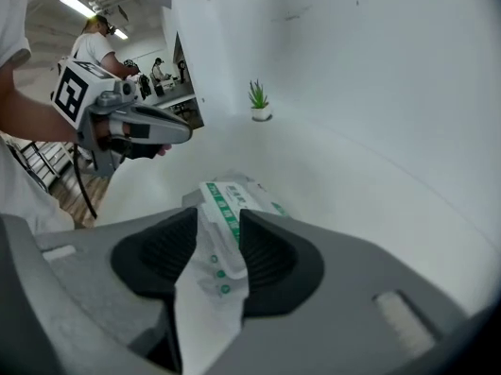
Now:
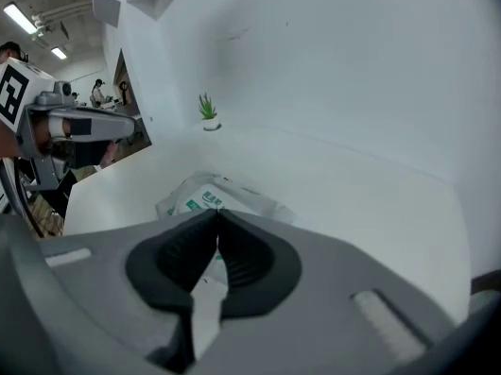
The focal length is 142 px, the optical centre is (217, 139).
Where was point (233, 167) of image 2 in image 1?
[272, 172]
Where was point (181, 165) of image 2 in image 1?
[219, 157]
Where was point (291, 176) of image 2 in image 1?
[335, 200]
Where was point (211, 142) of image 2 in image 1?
[255, 136]
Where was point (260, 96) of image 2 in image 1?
[320, 90]
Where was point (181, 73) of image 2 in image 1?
[235, 55]
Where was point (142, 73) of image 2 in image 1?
[195, 54]
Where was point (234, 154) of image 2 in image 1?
[278, 156]
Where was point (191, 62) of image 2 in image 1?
[245, 44]
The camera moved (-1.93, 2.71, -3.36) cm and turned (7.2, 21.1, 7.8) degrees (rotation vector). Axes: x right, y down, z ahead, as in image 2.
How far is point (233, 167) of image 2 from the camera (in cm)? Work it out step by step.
Same point in image 1: (272, 172)
Lens distortion: small
Corrected for the turn = (272, 172) rotated by (-7.2, -21.1, -7.8) degrees = (223, 184)
Shift in y = 184 - 167 = 17 px
Pixels from centre = 184 - 139 = 45 px
Depth = (focal length × move down - pixels from centre × move ahead) / shift = (142 × 2.71 - 45 × (-3.36)) / 17 = (384.82 - (-151.2)) / 17 = 536.02 / 17 = 31.5 cm
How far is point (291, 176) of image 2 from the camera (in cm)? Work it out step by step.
Same point in image 1: (335, 200)
Lens distortion: too large to triangulate
Depth ≈ 25.4 cm
